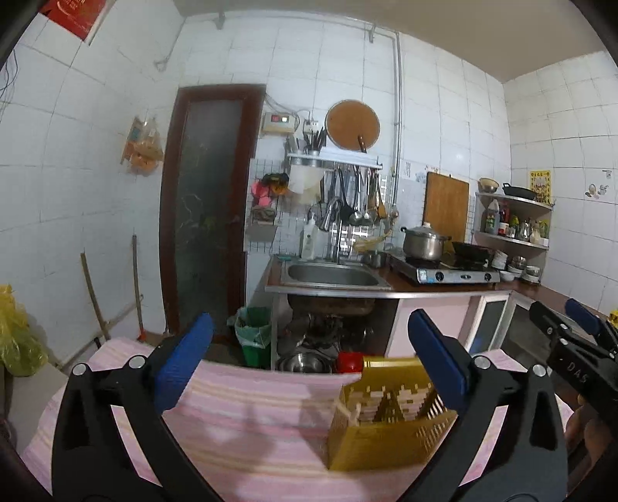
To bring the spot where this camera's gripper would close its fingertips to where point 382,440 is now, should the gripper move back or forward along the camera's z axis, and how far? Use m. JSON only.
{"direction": "forward", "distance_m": 0.072}

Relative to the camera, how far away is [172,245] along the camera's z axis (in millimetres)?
1470

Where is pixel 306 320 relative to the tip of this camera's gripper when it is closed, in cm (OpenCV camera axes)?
(-1.6, 42.9, 132.0)

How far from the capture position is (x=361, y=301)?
43.34 inches

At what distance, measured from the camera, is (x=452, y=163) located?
153.0 centimetres

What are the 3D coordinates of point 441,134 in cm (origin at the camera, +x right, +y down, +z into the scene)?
(101.4, -85.5, 148.4)

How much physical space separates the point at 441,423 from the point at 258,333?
3.592 ft

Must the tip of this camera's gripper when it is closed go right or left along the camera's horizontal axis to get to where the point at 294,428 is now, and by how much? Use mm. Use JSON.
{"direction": "left", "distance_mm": 23}

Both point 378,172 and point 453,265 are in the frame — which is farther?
point 378,172

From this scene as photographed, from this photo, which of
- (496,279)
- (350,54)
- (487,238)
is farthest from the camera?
(487,238)

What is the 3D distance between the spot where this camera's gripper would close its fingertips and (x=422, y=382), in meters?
0.268

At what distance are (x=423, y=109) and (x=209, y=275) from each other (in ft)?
6.518

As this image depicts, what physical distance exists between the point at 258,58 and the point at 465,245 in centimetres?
189.0

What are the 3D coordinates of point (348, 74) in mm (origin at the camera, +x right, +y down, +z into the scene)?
(281, -1212, 1348)

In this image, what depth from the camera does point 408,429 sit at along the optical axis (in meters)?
0.199

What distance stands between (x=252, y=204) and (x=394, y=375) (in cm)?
133.7

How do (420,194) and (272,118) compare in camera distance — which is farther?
(420,194)

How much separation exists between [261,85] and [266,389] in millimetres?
1650

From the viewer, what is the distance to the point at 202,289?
5.113 feet

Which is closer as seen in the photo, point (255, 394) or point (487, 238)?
point (255, 394)

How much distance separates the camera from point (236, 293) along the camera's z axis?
1.562 meters

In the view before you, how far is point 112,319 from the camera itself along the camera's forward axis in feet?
3.692

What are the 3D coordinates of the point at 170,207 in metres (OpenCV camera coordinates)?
(-0.943, -0.262, 1.421)

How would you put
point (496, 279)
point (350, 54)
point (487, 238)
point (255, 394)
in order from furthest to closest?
point (487, 238)
point (350, 54)
point (496, 279)
point (255, 394)

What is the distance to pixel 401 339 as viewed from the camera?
3.630ft

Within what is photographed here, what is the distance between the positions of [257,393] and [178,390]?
37.8cm

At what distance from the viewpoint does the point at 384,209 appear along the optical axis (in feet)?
4.796
